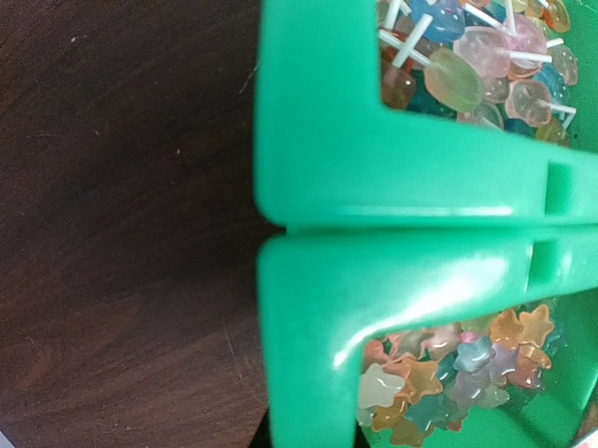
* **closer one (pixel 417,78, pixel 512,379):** pixel 417,78
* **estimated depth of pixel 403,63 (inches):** 4
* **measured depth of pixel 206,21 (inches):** 5
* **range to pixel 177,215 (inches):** 5
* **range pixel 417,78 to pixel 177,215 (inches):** 4
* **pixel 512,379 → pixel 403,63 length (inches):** 6
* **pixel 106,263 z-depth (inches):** 5
